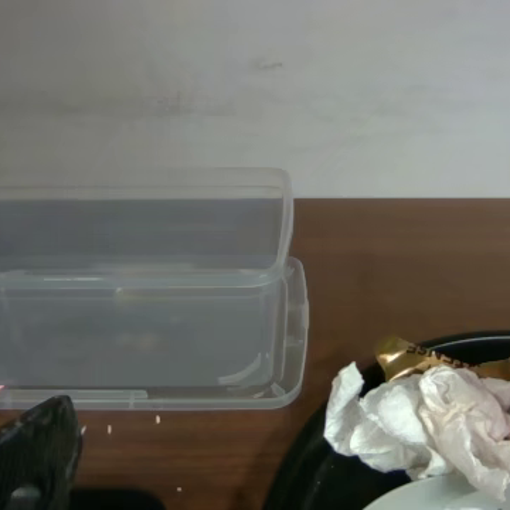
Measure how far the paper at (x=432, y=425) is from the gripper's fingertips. 18.3 cm.
